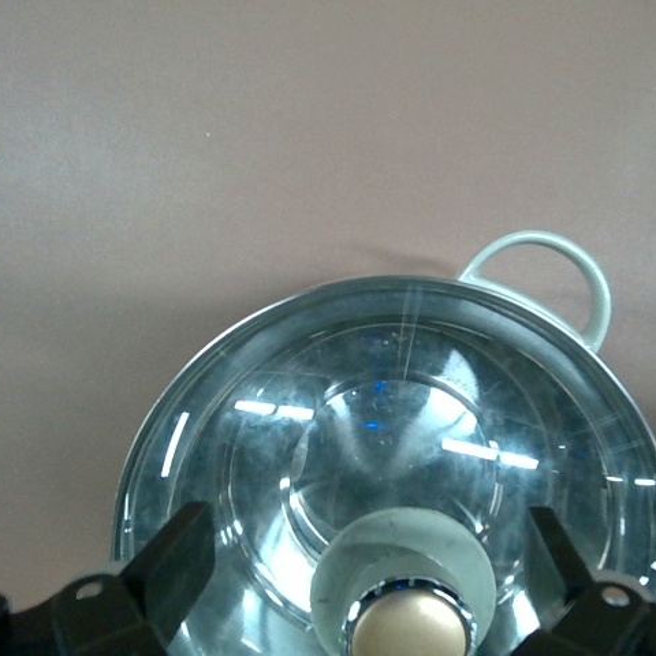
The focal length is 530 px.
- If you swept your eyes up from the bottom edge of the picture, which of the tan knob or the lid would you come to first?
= the tan knob
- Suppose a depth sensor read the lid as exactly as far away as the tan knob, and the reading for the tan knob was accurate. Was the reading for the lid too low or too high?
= too low
